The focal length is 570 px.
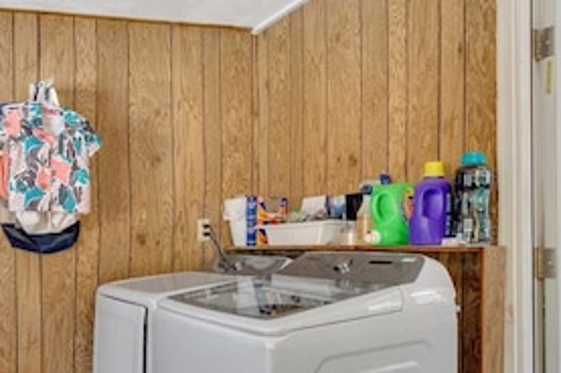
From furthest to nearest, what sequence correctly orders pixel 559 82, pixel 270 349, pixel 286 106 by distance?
pixel 286 106 → pixel 559 82 → pixel 270 349

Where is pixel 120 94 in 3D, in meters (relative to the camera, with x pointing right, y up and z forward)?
(-0.81, 0.45, 2.94)

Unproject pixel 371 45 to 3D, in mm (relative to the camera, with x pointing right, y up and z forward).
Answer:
(382, 583, 2535)

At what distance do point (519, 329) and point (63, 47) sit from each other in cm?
237

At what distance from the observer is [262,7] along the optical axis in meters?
2.96

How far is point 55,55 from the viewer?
282cm

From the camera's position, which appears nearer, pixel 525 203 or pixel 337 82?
pixel 525 203

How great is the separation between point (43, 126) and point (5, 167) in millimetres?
243

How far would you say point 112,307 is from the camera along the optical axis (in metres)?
2.31

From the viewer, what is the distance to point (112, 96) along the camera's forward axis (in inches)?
115

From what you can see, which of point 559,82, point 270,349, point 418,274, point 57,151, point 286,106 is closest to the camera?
point 270,349

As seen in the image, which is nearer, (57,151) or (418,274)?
(418,274)

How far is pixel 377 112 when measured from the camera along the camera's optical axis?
250 cm

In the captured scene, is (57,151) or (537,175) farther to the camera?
(57,151)

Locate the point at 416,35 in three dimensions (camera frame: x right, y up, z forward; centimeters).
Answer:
(52, 57, 232)

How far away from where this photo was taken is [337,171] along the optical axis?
8.87 ft

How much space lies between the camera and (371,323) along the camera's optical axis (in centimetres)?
148

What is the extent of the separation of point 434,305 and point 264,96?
73.3 inches

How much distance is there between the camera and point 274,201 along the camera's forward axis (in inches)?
117

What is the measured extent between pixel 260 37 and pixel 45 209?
152cm

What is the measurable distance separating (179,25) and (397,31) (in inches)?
49.0

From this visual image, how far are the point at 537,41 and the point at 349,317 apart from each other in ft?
3.89

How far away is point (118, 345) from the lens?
219 centimetres
